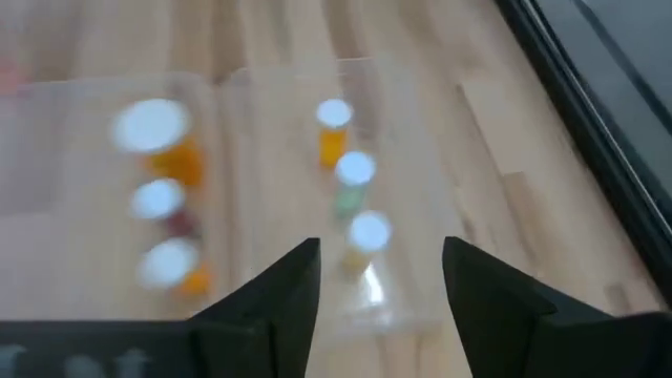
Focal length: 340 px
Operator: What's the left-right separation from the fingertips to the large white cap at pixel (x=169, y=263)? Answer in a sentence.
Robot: The left-right offset of the large white cap at pixel (x=169, y=263) with respect to the end effector is 10.9cm left.
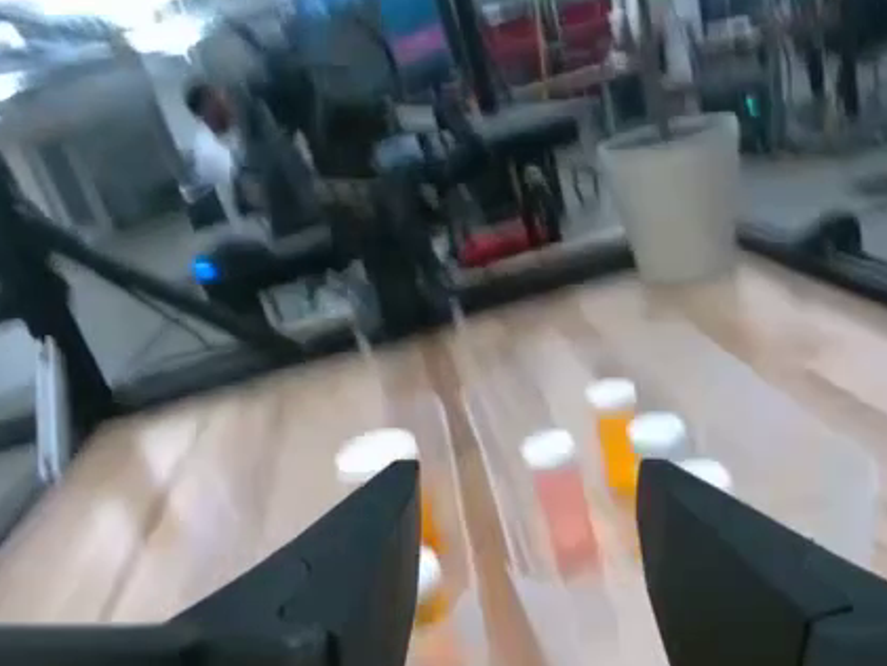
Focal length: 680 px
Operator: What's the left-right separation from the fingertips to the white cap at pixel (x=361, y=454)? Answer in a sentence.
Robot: The left-right offset of the white cap at pixel (x=361, y=454) with respect to the end effector is 6.4cm left.
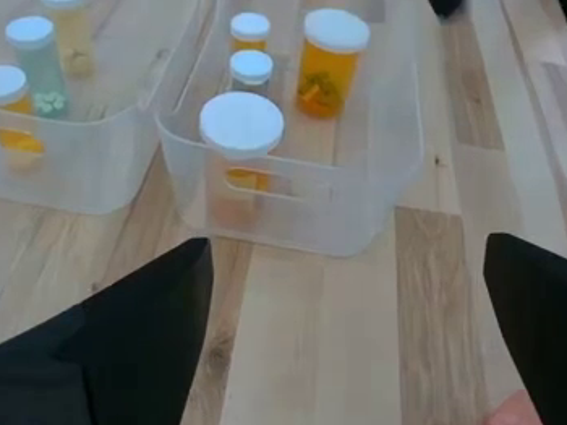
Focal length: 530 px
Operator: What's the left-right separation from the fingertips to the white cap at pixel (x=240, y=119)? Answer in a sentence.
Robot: The left-right offset of the white cap at pixel (x=240, y=119) with respect to the end effector is 4.2cm left.
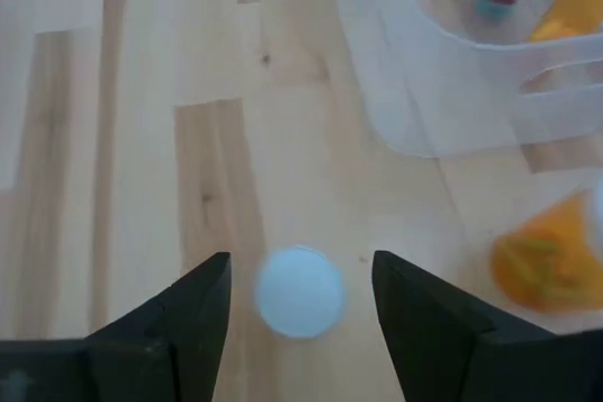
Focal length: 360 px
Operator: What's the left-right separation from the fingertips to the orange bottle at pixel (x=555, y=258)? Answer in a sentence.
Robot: The left-right offset of the orange bottle at pixel (x=555, y=258) with respect to the end effector is 9.2cm right.
